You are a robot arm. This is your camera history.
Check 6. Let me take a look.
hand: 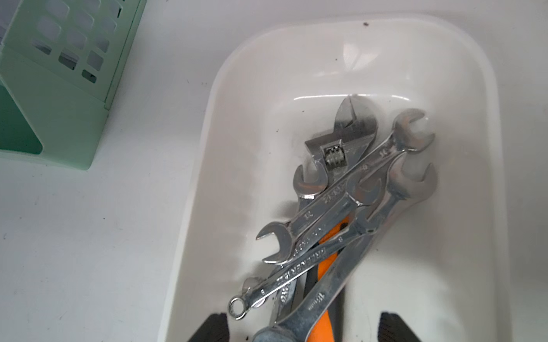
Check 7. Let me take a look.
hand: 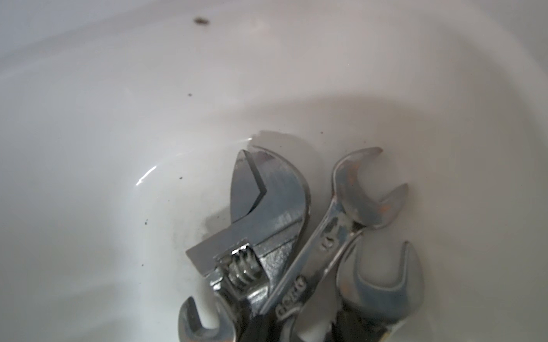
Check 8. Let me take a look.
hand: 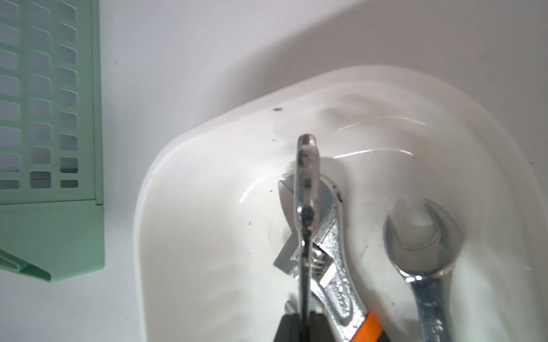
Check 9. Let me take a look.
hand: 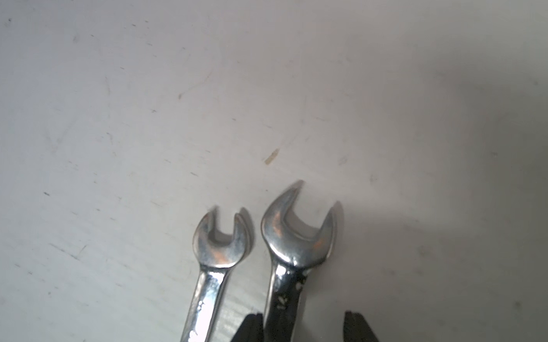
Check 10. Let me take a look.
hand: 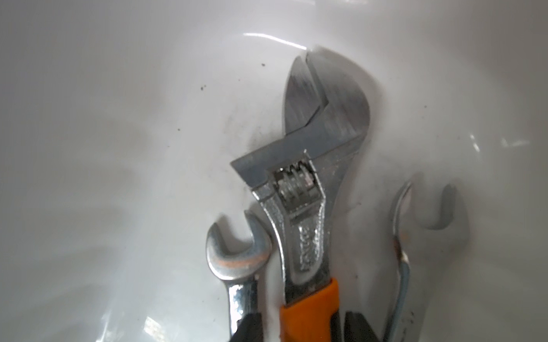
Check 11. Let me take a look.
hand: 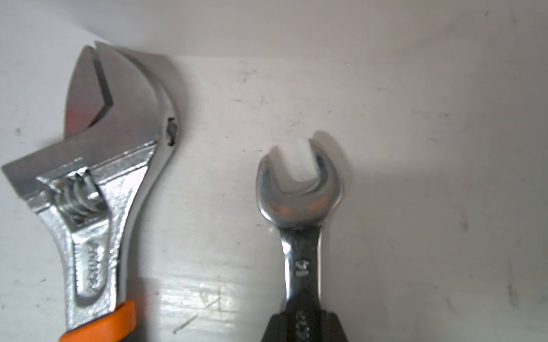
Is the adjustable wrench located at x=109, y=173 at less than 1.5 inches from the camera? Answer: no
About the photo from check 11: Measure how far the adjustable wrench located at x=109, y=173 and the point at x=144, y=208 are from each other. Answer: 0.6 inches
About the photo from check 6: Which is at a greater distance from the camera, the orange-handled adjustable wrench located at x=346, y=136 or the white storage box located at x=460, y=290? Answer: the orange-handled adjustable wrench
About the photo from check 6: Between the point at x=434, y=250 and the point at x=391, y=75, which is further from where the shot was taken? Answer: the point at x=391, y=75
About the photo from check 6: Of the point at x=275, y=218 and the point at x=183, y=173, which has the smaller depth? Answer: the point at x=275, y=218
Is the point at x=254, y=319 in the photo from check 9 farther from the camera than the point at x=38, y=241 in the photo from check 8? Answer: no
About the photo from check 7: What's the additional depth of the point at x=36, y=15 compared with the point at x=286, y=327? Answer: 2.8 inches
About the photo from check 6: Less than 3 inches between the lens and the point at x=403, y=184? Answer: no
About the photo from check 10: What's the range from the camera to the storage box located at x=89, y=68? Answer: 4.4 inches
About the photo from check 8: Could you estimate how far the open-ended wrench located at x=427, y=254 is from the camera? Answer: 4.5 inches
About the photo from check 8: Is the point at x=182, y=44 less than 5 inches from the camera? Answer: no
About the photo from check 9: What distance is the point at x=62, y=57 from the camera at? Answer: 5.5 inches
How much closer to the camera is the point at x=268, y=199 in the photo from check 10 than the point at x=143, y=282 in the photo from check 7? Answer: 0.9 inches
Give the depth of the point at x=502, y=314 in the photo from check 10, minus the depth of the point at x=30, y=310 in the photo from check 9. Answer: -1.1 inches
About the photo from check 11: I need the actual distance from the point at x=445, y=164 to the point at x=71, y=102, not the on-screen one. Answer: 4.9 inches
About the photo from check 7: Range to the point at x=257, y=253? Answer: 4.0 inches
